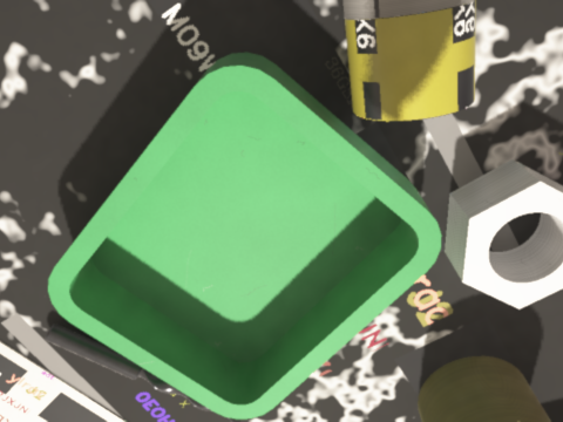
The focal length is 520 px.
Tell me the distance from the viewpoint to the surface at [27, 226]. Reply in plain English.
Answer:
About 0.182 m from the camera.
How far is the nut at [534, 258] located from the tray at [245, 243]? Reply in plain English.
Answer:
Somewhere around 0.097 m.
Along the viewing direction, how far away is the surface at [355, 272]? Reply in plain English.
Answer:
It's roughly 0.182 m from the lens.
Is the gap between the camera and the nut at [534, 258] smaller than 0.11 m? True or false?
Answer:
False.
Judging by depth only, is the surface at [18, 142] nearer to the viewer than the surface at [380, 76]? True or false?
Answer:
False.
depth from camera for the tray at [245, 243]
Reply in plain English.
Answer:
About 0.181 m from the camera.
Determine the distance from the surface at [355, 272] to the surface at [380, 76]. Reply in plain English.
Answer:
approx 0.075 m
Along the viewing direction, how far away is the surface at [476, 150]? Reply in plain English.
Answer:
Roughly 0.171 m from the viewpoint.
